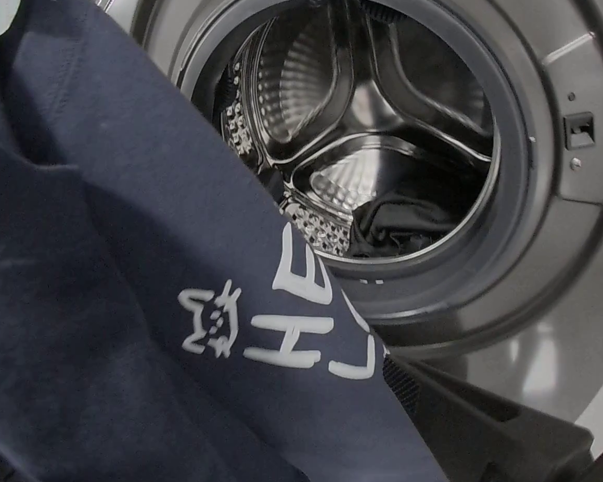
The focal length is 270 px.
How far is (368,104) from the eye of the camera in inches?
16.40

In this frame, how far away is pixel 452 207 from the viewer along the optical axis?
0.330m

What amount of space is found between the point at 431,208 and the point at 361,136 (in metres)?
0.200

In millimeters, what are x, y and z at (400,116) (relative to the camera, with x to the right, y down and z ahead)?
(169, -200, 411)

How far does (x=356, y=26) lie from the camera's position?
1.148ft

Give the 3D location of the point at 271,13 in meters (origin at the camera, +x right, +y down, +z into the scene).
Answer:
(-0.015, -0.161, 0.152)

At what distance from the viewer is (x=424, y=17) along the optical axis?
0.120 metres

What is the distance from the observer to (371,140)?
0.460 m

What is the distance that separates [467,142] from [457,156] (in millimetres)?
28

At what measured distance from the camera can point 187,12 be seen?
16.5cm

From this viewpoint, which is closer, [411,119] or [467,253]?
[467,253]

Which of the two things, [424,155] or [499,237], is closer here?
[499,237]

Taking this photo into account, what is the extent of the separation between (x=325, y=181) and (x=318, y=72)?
21.8 centimetres

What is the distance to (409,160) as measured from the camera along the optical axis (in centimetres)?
45.8

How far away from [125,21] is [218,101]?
5.09 inches

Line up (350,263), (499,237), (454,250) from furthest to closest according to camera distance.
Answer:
(350,263)
(454,250)
(499,237)

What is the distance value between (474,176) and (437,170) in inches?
2.58

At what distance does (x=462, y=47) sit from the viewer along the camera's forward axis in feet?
0.400

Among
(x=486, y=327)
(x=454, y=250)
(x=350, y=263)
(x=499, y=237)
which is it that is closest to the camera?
(x=499, y=237)

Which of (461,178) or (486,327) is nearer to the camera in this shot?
(486,327)

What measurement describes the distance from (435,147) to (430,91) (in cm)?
9.3

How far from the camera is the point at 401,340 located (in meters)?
0.294

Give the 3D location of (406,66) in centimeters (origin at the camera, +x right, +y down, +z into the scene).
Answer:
(17.2, -26.3, 36.2)
